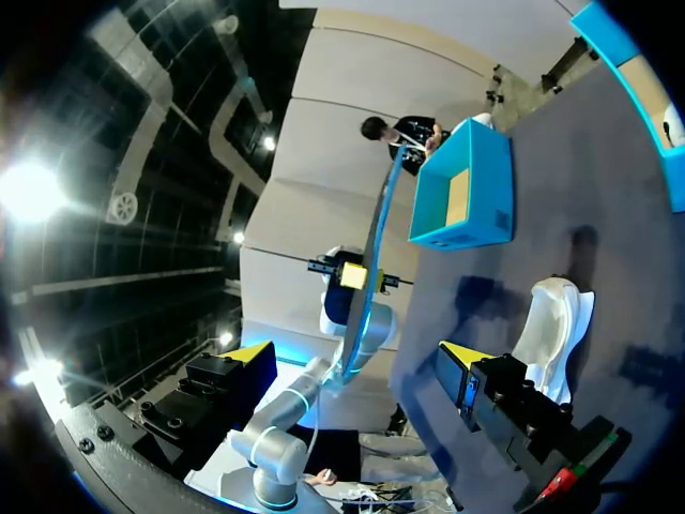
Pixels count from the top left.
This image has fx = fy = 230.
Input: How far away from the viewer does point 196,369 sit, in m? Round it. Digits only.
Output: 0.06
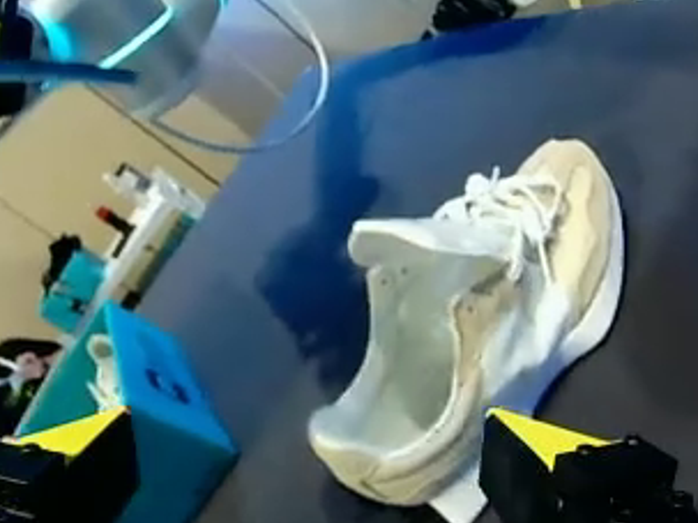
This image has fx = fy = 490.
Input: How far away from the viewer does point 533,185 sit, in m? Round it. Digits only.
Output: 0.31
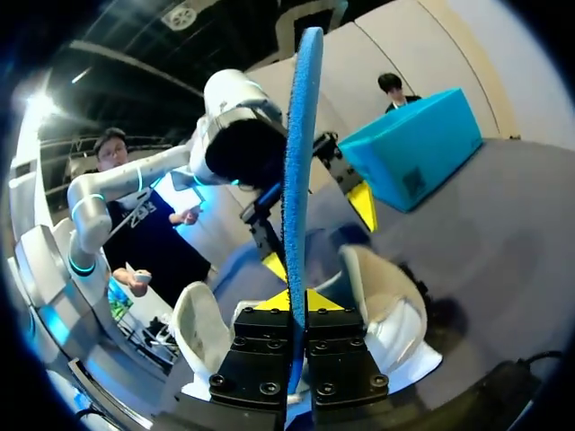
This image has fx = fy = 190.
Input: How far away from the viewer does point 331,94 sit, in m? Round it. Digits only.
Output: 1.51
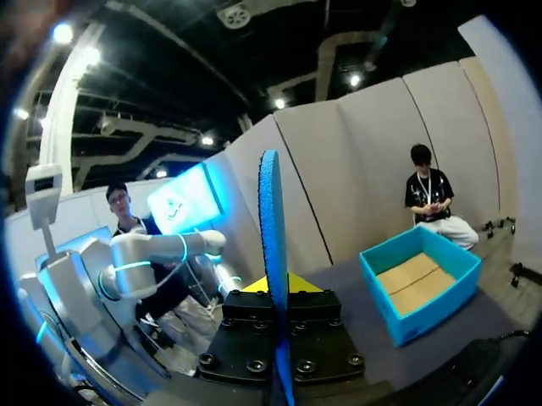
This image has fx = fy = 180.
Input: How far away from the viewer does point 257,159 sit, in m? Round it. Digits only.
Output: 1.74
